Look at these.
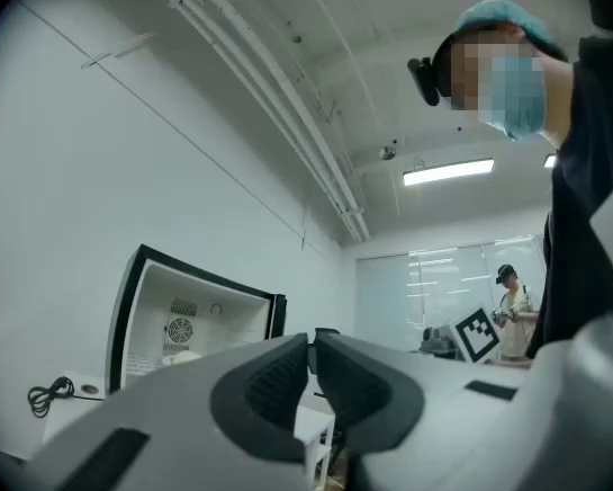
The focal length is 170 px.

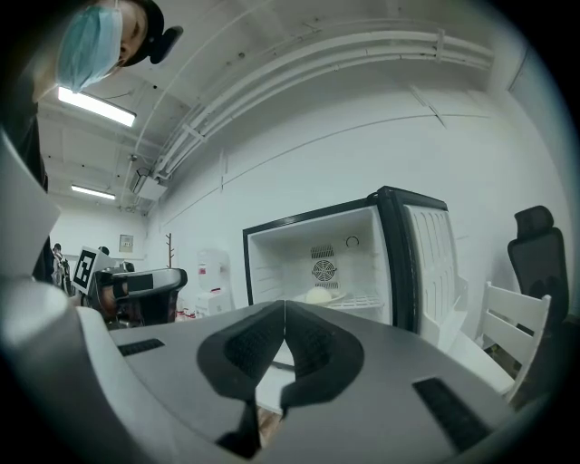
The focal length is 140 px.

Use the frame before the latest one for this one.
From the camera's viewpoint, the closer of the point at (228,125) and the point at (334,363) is the point at (334,363).
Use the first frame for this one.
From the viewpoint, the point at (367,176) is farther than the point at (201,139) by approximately 1.80 m.
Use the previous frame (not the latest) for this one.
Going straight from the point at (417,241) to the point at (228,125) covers 3.15 m.
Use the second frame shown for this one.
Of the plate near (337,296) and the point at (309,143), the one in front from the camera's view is the plate near (337,296).
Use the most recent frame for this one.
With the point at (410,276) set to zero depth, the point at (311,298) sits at 0.20 m.
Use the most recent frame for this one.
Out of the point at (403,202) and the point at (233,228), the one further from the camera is the point at (233,228).
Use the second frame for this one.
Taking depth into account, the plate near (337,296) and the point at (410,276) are 0.24 m apart.
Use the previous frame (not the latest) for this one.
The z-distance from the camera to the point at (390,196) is 3.17 m.
